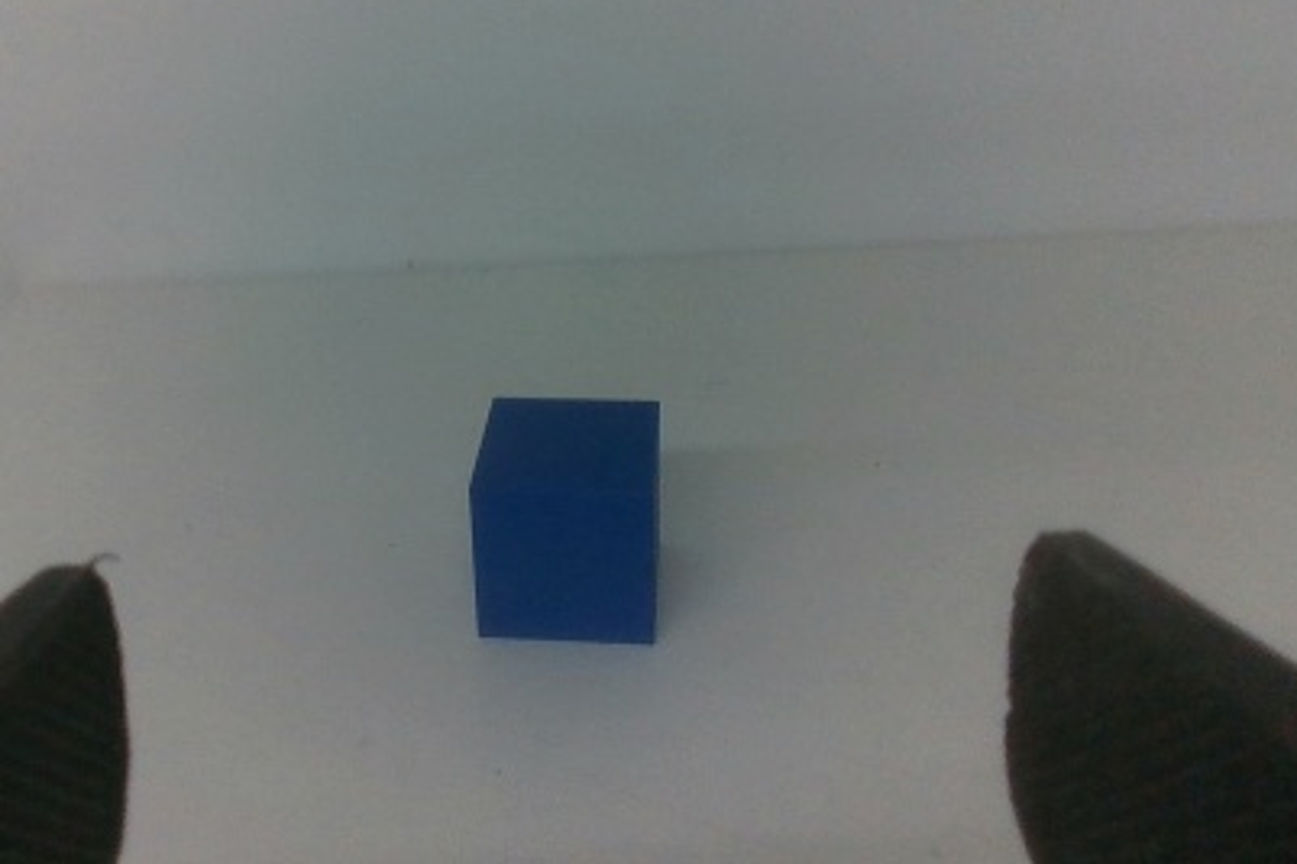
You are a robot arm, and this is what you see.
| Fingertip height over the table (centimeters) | 19.3 |
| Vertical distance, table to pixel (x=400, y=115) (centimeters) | 7.0 |
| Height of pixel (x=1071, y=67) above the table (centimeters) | 7.6 |
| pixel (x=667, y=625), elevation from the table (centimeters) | 0.0 |
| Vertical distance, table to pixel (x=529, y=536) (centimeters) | 3.7 |
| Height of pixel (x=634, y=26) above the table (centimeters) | 10.3 |
